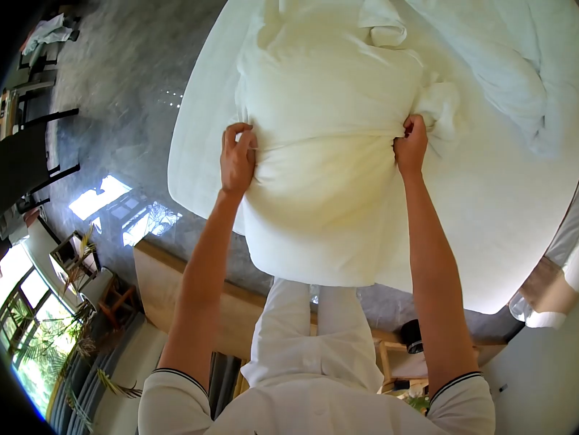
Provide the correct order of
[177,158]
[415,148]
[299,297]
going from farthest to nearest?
1. [299,297]
2. [177,158]
3. [415,148]

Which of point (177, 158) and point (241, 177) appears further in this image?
point (177, 158)

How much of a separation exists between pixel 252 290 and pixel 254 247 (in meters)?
1.12

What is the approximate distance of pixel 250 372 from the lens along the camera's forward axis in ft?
1.63

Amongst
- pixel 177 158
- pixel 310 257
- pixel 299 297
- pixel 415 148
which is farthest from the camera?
pixel 299 297

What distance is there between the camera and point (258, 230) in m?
0.56

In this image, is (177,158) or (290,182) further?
(177,158)

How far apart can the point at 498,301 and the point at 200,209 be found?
5.105 ft

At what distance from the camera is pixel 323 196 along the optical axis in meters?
0.43

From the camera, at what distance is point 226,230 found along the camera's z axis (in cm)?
44.5

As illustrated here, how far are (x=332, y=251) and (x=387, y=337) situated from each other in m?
1.87

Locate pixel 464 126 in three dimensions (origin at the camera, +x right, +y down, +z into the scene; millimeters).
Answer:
(457, -244, 412)

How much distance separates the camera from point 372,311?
5.352ft

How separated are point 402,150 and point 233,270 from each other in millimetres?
1426

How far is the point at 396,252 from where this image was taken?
2.071 feet

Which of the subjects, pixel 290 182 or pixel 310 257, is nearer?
pixel 290 182

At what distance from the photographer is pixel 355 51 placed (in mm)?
329

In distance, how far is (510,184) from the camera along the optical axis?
46.9 centimetres

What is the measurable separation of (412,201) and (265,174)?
30.9cm

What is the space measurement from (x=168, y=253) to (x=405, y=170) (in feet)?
5.50

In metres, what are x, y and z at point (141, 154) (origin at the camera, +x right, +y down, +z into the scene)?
(-1.044, -0.422, 1.241)

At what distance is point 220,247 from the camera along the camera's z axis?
0.42 m

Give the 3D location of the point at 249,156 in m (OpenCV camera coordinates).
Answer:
(-0.089, -0.132, 0.471)
